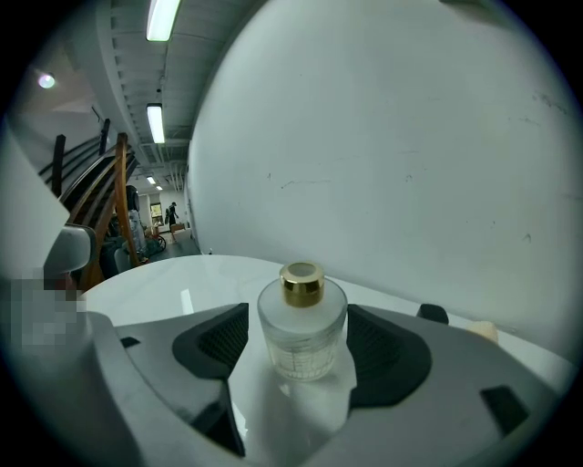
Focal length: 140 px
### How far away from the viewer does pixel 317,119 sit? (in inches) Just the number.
8.6

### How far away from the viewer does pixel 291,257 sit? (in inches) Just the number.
14.1

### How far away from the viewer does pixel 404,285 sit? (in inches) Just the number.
6.7

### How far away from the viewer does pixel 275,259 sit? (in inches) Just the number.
16.5

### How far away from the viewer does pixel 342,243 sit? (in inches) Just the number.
9.6

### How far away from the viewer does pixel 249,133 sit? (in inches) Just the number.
15.9

